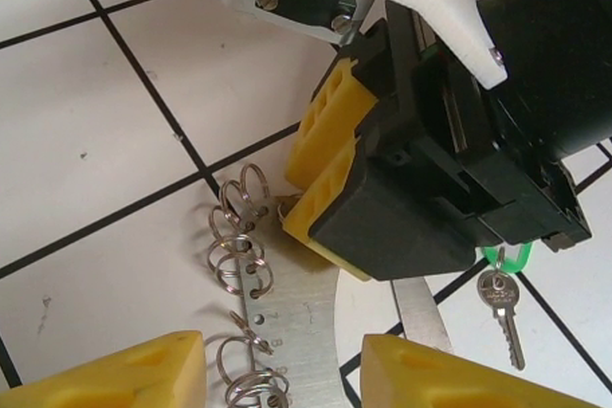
the depth at the key, in centimeters? Number only. 23.7
Sideways move to line up with the key, please. Report lengths in centimeters. right: 9.7
